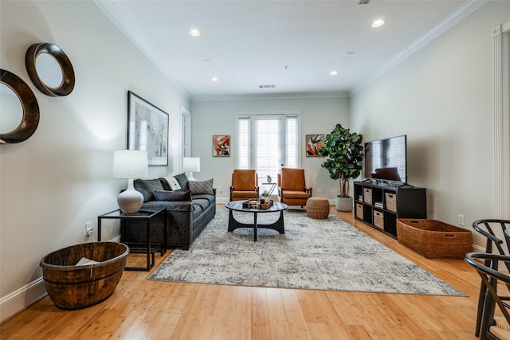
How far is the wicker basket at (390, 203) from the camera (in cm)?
338.7
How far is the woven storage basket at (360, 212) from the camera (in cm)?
434.4
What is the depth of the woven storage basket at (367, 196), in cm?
405.5
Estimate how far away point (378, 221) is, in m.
3.693
